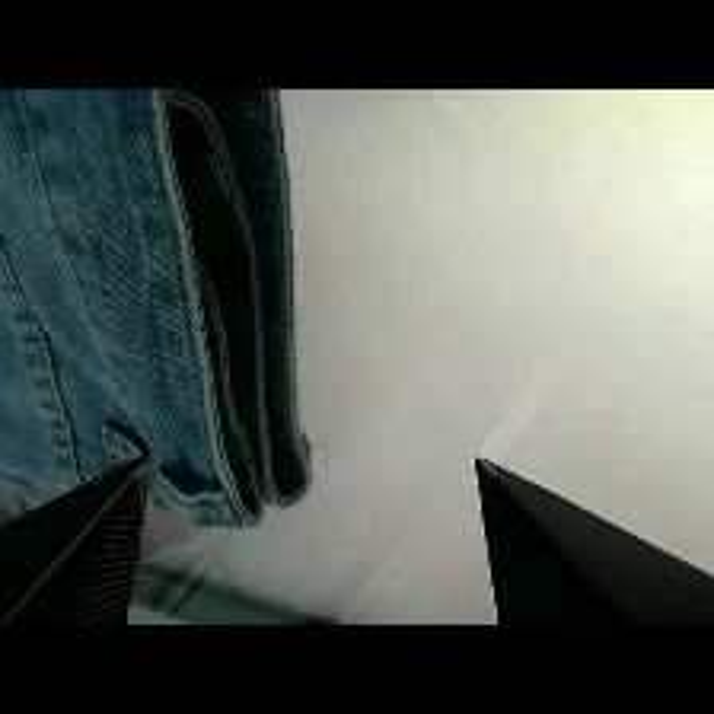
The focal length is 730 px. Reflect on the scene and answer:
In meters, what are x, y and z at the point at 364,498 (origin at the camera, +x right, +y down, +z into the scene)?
(0.020, 0.038, 0.271)

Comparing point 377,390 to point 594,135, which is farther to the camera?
point 377,390

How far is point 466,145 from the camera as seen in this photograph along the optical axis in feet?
0.638

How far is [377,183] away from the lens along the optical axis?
0.213 metres

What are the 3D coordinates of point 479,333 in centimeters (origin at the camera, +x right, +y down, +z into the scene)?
(5.0, -1.9, 21.5)

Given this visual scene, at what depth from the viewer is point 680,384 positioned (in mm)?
188

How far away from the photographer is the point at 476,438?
0.230 meters

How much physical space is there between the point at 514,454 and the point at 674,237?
0.078 meters

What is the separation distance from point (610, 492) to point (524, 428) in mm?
30

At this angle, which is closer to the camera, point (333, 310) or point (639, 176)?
point (639, 176)

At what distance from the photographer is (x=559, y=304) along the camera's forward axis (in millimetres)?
197

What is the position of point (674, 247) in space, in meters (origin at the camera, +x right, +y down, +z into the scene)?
(0.088, -0.036, 0.176)

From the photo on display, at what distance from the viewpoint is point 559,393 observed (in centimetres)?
20.8

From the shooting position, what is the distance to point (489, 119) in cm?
18.9

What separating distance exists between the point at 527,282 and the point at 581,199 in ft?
0.085

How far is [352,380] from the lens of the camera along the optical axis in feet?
0.820

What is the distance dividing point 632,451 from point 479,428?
0.147 feet

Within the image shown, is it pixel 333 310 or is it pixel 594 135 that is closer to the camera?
pixel 594 135

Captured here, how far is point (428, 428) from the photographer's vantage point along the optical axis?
0.786ft

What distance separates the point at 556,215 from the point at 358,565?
0.521ft

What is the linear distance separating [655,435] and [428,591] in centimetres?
10.9
